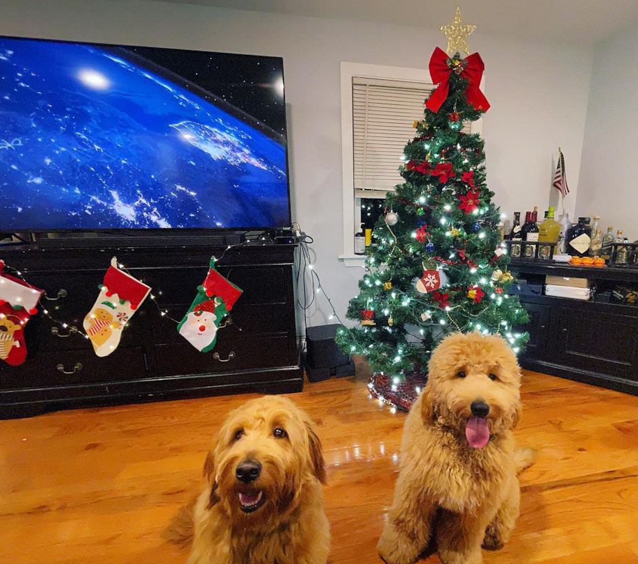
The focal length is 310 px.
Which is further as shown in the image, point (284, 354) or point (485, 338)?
point (284, 354)

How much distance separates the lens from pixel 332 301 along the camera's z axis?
8.72 feet

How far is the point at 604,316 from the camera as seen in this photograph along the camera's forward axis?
198cm

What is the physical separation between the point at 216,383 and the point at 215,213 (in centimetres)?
111

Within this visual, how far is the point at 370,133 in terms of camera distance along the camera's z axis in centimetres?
244

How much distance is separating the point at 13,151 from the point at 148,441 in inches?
71.0

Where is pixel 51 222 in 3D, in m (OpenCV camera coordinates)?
(-1.61, -0.35, 1.91)

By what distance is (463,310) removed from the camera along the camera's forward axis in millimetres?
1724

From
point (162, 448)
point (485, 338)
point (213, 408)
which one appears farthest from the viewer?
point (213, 408)

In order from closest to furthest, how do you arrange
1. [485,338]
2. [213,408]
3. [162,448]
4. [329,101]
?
1. [485,338]
2. [162,448]
3. [213,408]
4. [329,101]

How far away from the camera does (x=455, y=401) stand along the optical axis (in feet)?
2.78

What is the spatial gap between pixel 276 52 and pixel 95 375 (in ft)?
8.16

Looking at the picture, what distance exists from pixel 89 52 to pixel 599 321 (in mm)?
3556

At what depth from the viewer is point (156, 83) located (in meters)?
1.89

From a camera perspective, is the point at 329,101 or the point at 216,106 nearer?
the point at 216,106

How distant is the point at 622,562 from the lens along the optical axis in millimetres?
1013

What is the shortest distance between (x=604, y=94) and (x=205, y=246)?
132 inches

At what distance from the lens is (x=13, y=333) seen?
68.7 inches

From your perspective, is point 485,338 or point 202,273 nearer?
point 485,338

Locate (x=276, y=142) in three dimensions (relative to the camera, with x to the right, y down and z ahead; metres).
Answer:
(-0.27, -0.89, 2.01)

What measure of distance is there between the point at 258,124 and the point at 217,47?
0.74m

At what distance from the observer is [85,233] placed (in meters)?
2.06

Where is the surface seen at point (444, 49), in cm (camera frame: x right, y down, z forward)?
(97, -180, 239)
